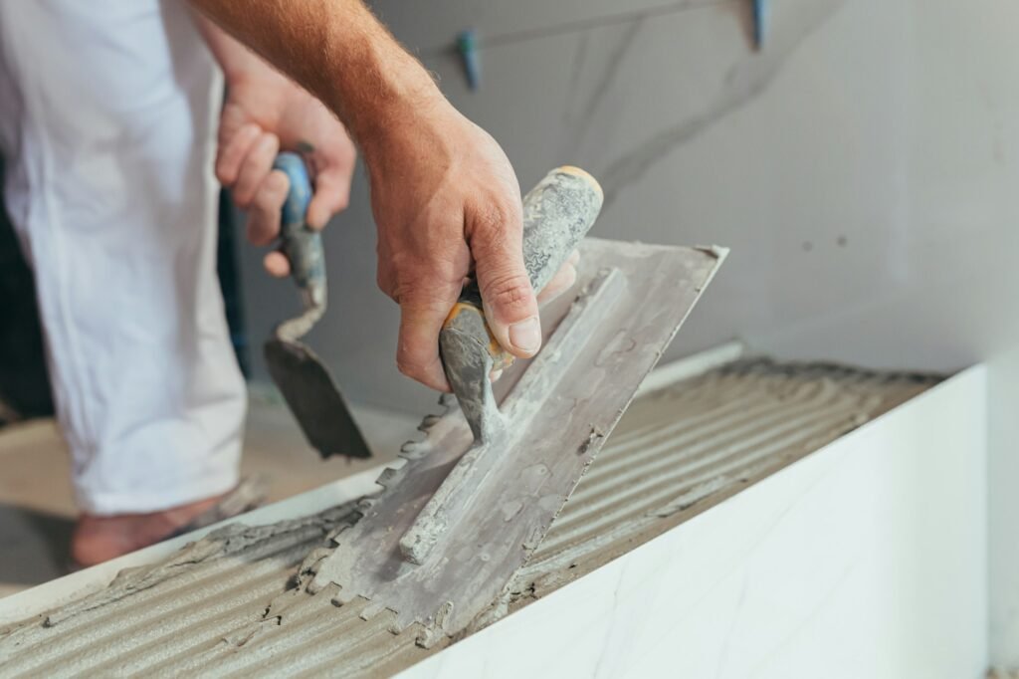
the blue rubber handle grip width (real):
3cm.
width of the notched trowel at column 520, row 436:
11cm.
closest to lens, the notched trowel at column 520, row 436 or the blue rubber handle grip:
The notched trowel.
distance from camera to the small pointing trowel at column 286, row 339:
102cm.
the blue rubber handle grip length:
12cm.
